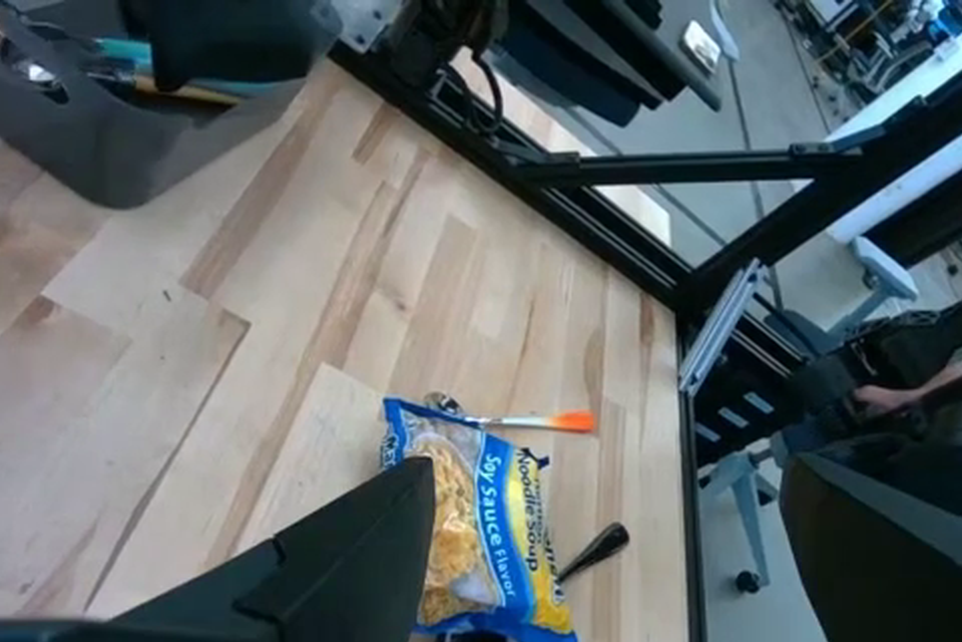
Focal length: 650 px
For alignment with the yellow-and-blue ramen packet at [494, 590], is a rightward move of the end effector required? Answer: no
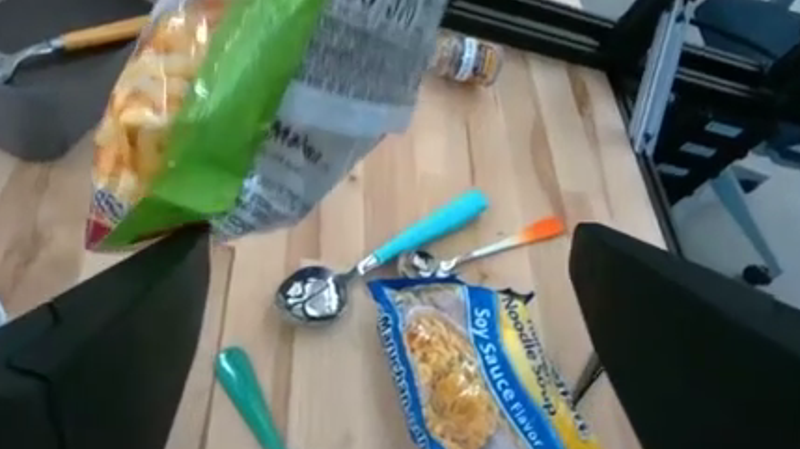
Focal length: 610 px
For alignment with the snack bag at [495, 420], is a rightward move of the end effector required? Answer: yes
